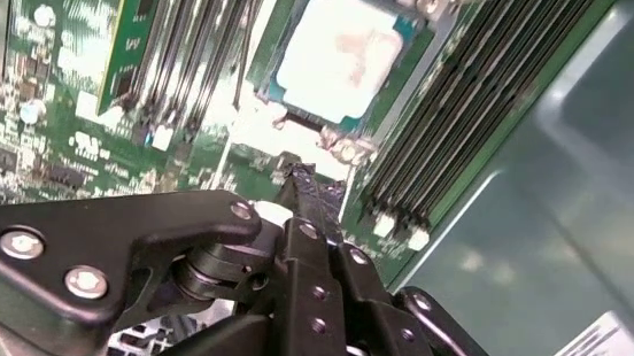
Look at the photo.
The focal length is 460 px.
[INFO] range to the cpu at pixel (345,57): 19 cm.
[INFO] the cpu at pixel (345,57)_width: 4 cm.
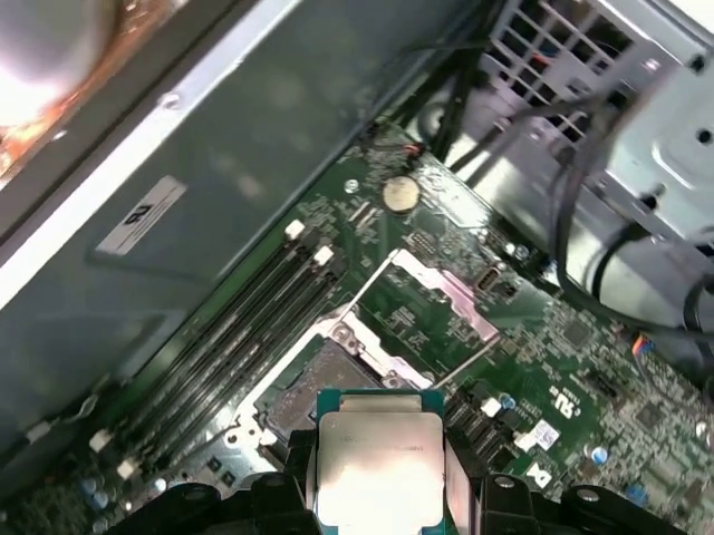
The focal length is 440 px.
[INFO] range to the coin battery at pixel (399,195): 24 cm.
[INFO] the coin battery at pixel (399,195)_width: 2 cm.
